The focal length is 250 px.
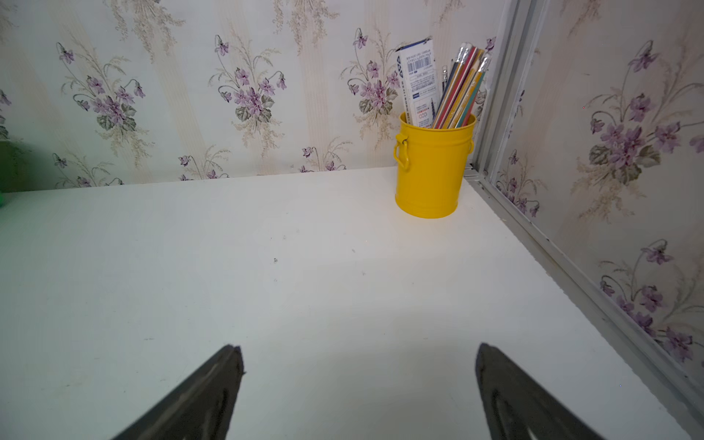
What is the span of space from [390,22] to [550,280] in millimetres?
417

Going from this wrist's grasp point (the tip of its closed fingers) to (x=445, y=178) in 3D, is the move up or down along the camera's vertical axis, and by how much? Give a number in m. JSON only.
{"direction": "up", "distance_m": 0.101}

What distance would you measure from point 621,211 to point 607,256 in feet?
0.17

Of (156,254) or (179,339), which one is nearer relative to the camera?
(179,339)

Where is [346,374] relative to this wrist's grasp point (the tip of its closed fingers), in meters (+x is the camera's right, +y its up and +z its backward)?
(-0.005, -0.065, -0.100)

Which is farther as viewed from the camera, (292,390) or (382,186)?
(382,186)

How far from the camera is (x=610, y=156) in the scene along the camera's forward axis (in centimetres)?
28.9

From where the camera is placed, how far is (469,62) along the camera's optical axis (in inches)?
11.84

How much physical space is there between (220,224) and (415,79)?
0.32 m

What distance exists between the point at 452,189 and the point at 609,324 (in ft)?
0.68

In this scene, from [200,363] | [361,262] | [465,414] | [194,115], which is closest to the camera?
[465,414]

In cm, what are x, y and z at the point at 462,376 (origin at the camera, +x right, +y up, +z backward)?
(8.6, -11.5, -19.3)

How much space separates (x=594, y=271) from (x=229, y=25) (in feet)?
2.00

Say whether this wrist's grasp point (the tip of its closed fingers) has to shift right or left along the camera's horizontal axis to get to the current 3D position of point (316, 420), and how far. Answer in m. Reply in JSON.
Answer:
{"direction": "left", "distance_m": 0.026}

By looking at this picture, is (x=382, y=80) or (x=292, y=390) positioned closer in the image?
(x=292, y=390)

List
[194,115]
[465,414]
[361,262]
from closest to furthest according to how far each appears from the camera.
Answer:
[465,414]
[361,262]
[194,115]

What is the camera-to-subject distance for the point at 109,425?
0.17 m

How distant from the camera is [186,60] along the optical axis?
1.330 feet

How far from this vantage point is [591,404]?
0.18m

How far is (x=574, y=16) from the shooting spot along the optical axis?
32.3cm

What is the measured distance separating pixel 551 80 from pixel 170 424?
509 millimetres

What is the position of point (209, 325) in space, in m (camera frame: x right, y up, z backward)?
(-0.132, -0.092, -0.228)

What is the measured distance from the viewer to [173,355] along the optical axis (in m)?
0.21

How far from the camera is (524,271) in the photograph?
0.891 feet

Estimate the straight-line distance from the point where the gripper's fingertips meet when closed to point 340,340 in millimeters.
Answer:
132

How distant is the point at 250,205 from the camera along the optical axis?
382 millimetres

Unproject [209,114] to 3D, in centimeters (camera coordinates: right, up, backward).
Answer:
(-26.1, 17.6, -44.8)
